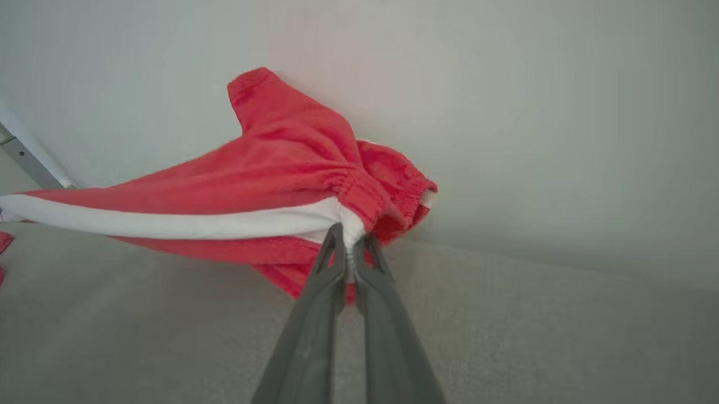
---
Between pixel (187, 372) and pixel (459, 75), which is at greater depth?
Pixel (459, 75).
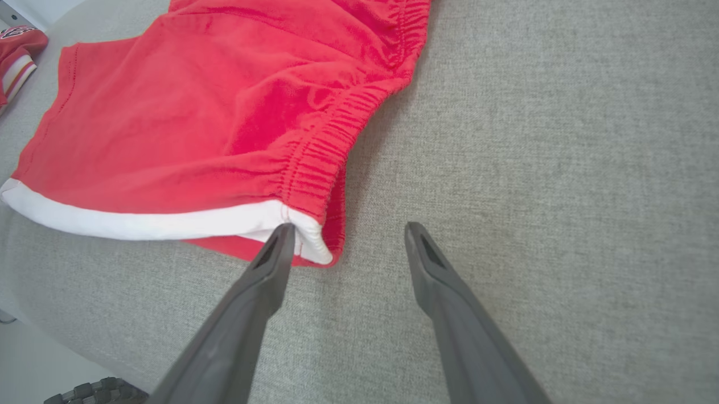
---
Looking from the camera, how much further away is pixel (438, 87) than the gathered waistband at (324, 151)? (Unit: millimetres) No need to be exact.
Approximately 26 millimeters.
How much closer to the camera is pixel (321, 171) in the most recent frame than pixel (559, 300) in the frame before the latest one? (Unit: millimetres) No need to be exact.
125 millimeters.
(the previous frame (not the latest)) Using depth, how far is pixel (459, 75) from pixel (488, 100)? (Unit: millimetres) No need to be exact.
Approximately 40 millimeters.
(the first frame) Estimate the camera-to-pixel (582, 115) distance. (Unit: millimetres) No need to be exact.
Approximately 265 millimeters.
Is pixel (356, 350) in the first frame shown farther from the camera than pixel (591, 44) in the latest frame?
Yes.
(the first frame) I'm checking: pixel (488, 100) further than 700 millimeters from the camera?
No.
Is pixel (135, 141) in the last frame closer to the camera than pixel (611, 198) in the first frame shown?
Yes.
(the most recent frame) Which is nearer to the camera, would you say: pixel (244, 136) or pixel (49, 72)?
Pixel (244, 136).
